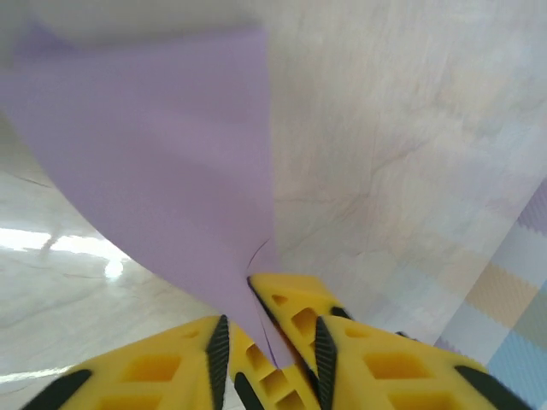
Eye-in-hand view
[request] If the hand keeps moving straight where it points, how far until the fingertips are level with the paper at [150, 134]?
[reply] 52mm
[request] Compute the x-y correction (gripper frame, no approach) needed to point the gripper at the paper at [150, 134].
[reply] left 43mm, up 43mm
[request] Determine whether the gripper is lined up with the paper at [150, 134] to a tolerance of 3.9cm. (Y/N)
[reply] N
